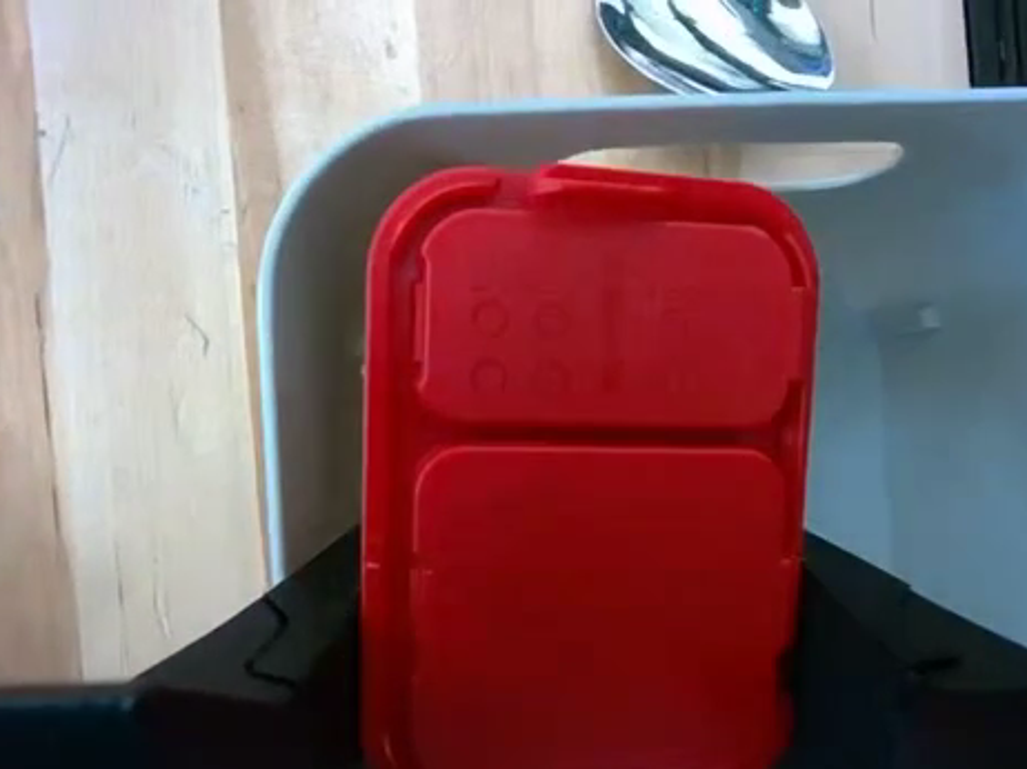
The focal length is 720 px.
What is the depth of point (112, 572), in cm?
16.6
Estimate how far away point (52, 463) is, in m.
0.166
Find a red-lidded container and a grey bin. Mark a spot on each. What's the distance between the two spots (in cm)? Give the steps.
Red-lidded container: pixel (587, 476), depth ≈ 7.1 cm
Grey bin: pixel (1021, 401), depth ≈ 14.3 cm
Offset in the image plane ≈ 9.7 cm
Depth offset = 14.3 − 7.1 = 7.2 cm
Straight-line distance = √(offset in the image plane² + depth offset²) = √(9.7² + 7.2²) = 12.1 cm
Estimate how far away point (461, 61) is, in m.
0.174
